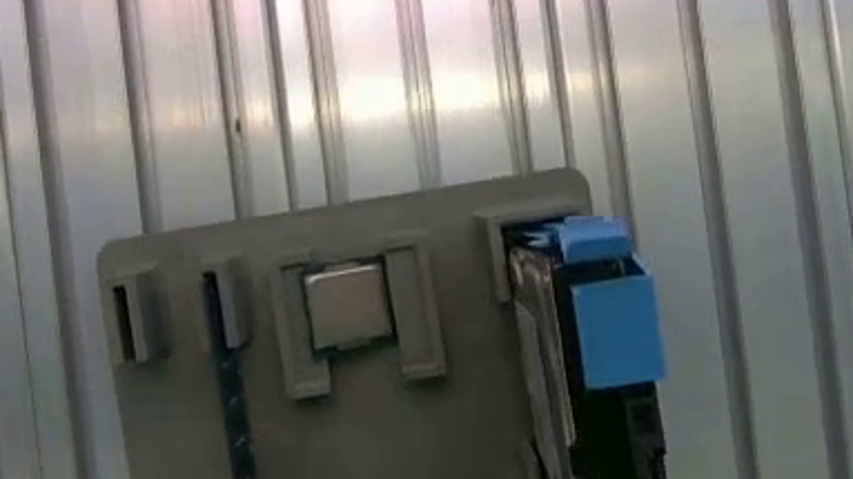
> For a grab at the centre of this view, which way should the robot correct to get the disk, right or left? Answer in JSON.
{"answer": "right"}
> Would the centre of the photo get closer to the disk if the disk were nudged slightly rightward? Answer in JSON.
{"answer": "no"}
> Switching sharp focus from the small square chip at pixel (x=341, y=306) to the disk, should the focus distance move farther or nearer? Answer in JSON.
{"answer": "nearer"}
